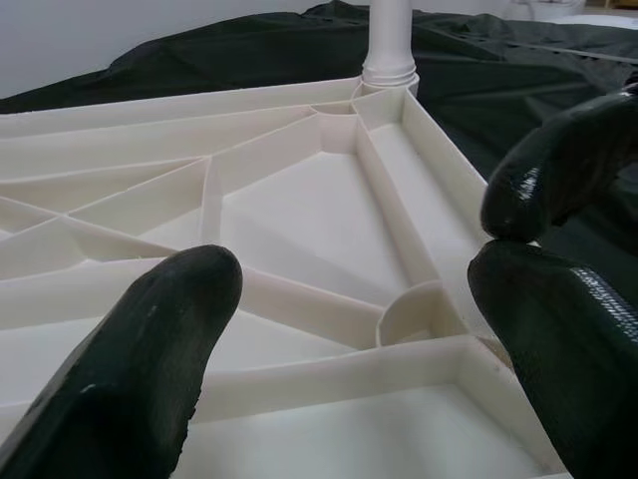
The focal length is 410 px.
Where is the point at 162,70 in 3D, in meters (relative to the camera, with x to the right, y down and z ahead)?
(-0.185, -0.192, 0.466)

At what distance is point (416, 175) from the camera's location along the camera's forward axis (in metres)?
0.281

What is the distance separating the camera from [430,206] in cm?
24.5

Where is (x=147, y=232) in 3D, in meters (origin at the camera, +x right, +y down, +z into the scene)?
(-0.106, -0.003, 0.244)

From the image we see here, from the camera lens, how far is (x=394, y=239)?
0.229m

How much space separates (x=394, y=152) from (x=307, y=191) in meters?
0.083

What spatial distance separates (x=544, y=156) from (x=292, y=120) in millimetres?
249

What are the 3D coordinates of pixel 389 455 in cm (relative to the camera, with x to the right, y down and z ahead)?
(2.0, 6.8, 12.8)

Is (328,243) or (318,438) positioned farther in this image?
(328,243)

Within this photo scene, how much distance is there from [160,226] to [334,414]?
0.543 feet

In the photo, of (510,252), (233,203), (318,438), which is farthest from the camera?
(233,203)

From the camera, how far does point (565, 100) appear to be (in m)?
0.363

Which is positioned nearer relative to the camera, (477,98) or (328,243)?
(328,243)

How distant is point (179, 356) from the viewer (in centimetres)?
7.0

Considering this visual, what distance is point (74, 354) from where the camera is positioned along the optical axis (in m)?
0.060

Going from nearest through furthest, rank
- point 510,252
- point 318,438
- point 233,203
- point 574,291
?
point 574,291 → point 510,252 → point 318,438 → point 233,203

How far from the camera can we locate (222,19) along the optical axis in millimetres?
591

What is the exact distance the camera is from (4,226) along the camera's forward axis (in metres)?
0.243

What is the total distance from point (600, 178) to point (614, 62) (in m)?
0.508

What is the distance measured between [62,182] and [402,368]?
9.61 inches

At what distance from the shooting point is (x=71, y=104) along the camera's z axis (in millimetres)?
428

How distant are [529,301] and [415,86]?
0.315 m

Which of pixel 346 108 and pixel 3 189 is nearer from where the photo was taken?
pixel 3 189
